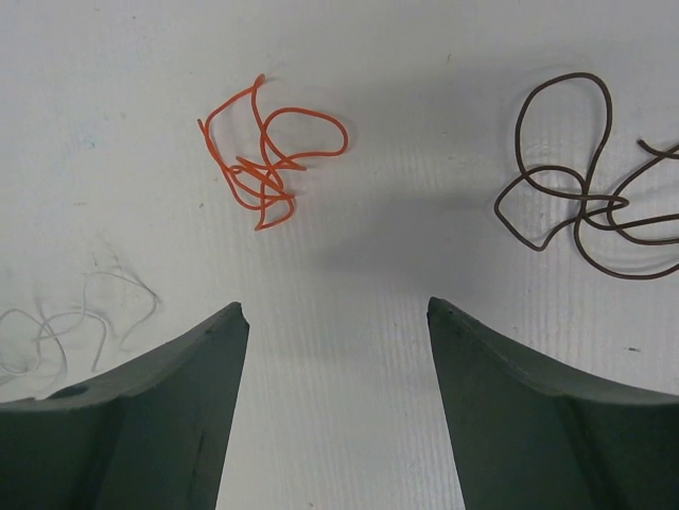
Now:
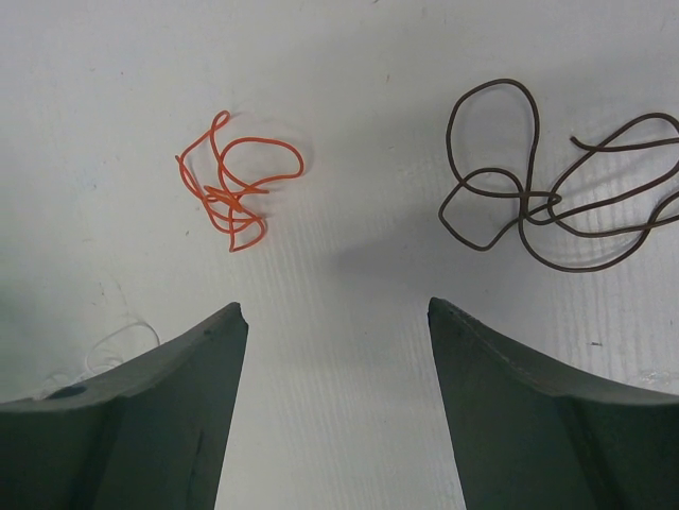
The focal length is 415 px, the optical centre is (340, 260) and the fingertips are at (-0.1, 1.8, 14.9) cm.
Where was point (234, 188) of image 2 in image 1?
[272, 160]
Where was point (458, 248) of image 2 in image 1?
[508, 245]
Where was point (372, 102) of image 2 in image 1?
[429, 82]
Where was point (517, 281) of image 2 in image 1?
[563, 282]
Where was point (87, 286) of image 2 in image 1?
[77, 254]
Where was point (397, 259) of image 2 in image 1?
[438, 251]
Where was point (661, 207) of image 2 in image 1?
out of view
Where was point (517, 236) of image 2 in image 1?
[570, 237]
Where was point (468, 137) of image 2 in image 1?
[533, 131]
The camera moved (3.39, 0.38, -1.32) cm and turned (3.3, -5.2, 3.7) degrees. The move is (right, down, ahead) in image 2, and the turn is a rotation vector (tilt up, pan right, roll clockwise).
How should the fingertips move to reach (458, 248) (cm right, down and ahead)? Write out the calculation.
Match in image 1: (508, 245)
Lens distortion: small
Without the rotation = (508, 245) rotated by (-3.3, 5.2, -3.7) degrees = (553, 256)
Parallax in x = 553 - 458 = 95 px
Pixels from centre = 553 - 340 = 213 px
Depth = (focal length × move right - pixels from centre × move ahead) / parallax = (415 × 3.39 - 213 × (-1.32)) / 95 = (1406.85 - (-281.16)) / 95 = 1688.01 / 95 = 17.8 cm
Right of the camera = (x - centre x) × depth / focal length = (458 - 340) × 17.8 / 415 = 5.1 cm
Down from the camera = (y - centre y) × depth / focal length = (248 - 260) × 17.8 / 415 = -0.5 cm
Offset = (right, down, depth) - fingertips = (5.1, -0.5, 17.8) - (-0.1, 1.8, 14.9) = (5.2, -2.3, 2.9) cm
Between the fingers? no
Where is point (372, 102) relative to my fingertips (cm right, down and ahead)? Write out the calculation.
Match in image 1: (429, 82)
Lens distortion: small
Without the rotation = (429, 82) rotated by (-3.3, 5.2, -3.7) degrees = (456, 100)
Parallax in x = 456 - 372 = 84 px
Pixels from centre = 456 - 340 = 116 px
Depth = (focal length × move right - pixels from centre × move ahead) / parallax = (415 × 3.39 - 116 × (-1.32)) / 84 = (1406.85 - (-153.12)) / 84 = 1559.97 / 84 = 18.6 cm
Right of the camera = (x - centre x) × depth / focal length = (372 - 340) × 18.6 / 415 = 1.4 cm
Down from the camera = (y - centre y) × depth / focal length = (102 - 260) × 18.6 / 415 = -7.1 cm
Offset = (right, down, depth) - fingertips = (1.4, -7.1, 18.6) - (-0.1, 1.8, 14.9) = (1.5, -8.9, 3.7) cm
Between the fingers? no
